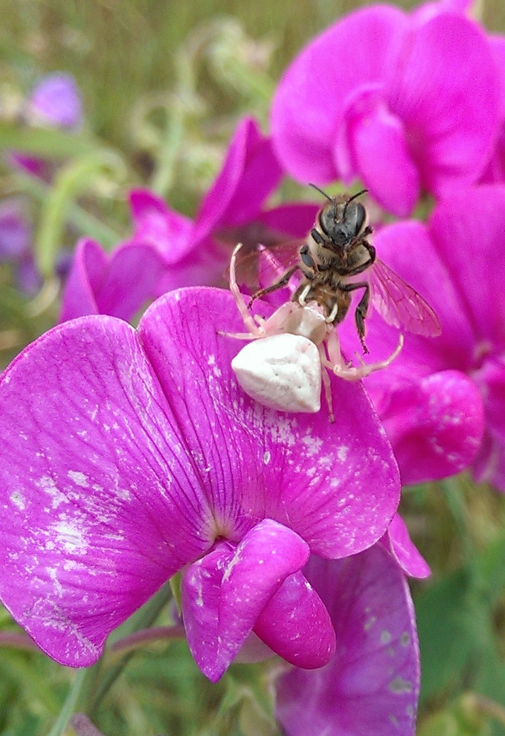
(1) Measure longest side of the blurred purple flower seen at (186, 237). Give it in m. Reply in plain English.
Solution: My estimate is 0.026 m.
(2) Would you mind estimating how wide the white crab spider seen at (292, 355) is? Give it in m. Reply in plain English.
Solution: Just about 0.011 m.
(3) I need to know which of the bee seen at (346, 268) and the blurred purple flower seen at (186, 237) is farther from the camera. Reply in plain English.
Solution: The blurred purple flower.
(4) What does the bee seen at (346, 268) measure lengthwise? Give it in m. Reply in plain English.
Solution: Somewhere around 0.013 m.
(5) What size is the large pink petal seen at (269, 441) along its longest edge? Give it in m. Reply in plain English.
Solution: It comes to about 0.023 m.
